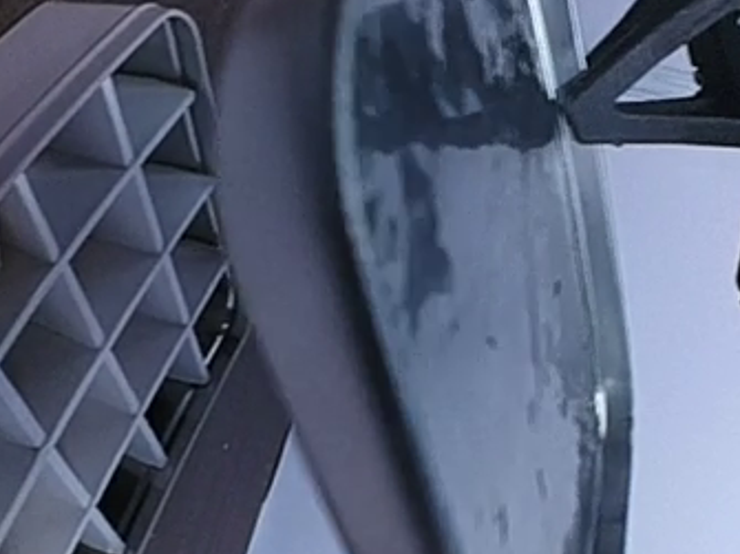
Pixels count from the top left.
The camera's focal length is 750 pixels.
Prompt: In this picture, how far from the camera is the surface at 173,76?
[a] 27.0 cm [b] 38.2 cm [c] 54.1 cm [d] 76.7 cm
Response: [a] 27.0 cm

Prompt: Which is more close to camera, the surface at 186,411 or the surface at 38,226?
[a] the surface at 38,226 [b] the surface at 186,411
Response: [a] the surface at 38,226

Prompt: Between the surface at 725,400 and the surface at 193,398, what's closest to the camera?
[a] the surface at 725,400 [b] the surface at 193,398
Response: [b] the surface at 193,398

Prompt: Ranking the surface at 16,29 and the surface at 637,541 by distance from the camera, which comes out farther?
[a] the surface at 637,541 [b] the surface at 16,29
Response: [a] the surface at 637,541

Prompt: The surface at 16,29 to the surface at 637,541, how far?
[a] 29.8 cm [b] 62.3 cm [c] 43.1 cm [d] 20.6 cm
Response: [b] 62.3 cm

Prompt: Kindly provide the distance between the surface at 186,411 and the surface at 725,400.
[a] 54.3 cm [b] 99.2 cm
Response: [a] 54.3 cm

